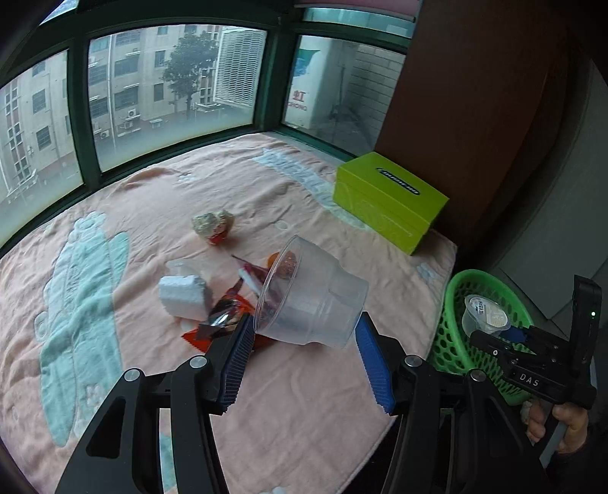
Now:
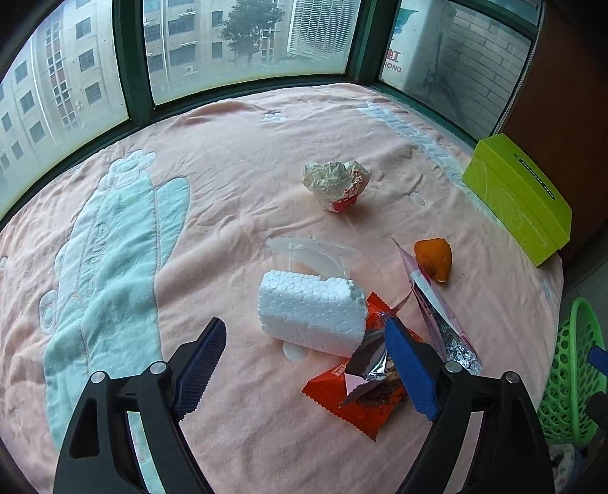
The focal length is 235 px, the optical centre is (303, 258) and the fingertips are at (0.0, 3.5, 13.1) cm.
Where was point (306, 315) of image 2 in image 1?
[178, 295]
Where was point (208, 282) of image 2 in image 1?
[141, 293]
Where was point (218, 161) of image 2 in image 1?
[146, 219]
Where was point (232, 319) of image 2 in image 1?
[153, 311]
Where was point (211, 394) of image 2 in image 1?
[143, 354]
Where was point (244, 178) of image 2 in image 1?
[162, 229]
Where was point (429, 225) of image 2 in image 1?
[287, 242]
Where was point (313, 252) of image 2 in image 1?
[188, 267]
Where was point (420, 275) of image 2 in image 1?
[244, 271]
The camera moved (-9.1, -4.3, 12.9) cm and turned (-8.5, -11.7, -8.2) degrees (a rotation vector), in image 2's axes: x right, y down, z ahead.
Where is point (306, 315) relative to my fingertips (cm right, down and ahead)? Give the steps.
Match in image 1: (178, 295)
Lens distortion: too large to triangulate
Depth ≈ 12.1 cm
Right of the camera = (x − centre x) × depth ÷ focal length = (306 − 303) × 12.1 ÷ 235 = 0.2 cm
Down from the camera = (y − centre y) × depth ÷ focal length = (315 − 258) × 12.1 ÷ 235 = 2.9 cm
From the fingertips = (right, down, depth) − fingertips = (0.2, 2.9, 12.1) − (0.0, 3.5, 13.1) = (0.2, -0.6, -1.0) cm
Between the fingers? yes
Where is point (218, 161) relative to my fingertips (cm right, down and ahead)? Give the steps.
Match in image 1: (146, 219)
Lens distortion: too large to triangulate
Depth ≈ 26.7 cm
Right of the camera ≈ -10.9 cm
Down from the camera ≈ -12.4 cm
From the fingertips = (right, down, depth) − fingertips = (-10.9, -12.4, 26.7) − (0.0, 3.5, 13.1) = (-10.9, -15.9, 13.6) cm
Between the fingers? no
